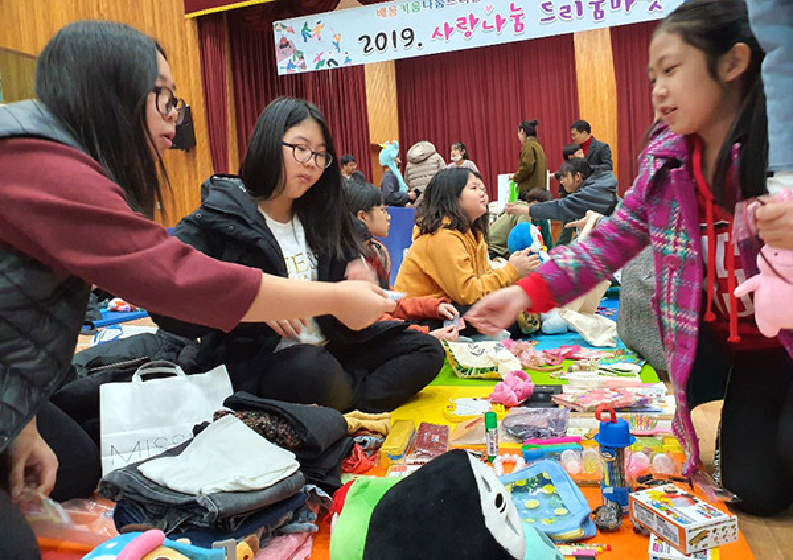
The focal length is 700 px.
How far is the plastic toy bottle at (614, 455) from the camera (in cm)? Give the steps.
Edges: (611, 409), (605, 503)
Actual span ≈ 21.7 cm
Apparent span = √((611 - 605)² + (503 - 409)²) = 94 px
Depth = focal length · actual span / apparent span = 700 · 21.7 / 94 = 161.6 cm
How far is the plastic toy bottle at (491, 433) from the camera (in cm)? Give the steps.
Edges: (488, 411), (492, 461)
Actual span ≈ 13.8 cm
Apparent span = √((492 - 488)² + (461 - 411)²) = 50 px
Depth = focal length · actual span / apparent span = 700 · 13.8 / 50 = 193.2 cm
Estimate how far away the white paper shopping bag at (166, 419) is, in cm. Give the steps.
Edges: (99, 430), (229, 378)
Actual span ≈ 36.3 cm
Apparent span = √((229 - 99)² + (430 - 378)²) = 140 px
Depth = focal length · actual span / apparent span = 700 · 36.3 / 140 = 181.5 cm
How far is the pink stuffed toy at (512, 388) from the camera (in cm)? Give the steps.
Edges: (492, 402), (525, 371)
Actual span ≈ 15.7 cm
Apparent span = √((525 - 492)² + (402 - 371)²) = 45 px
Depth = focal length · actual span / apparent span = 700 · 15.7 / 45 = 244.2 cm
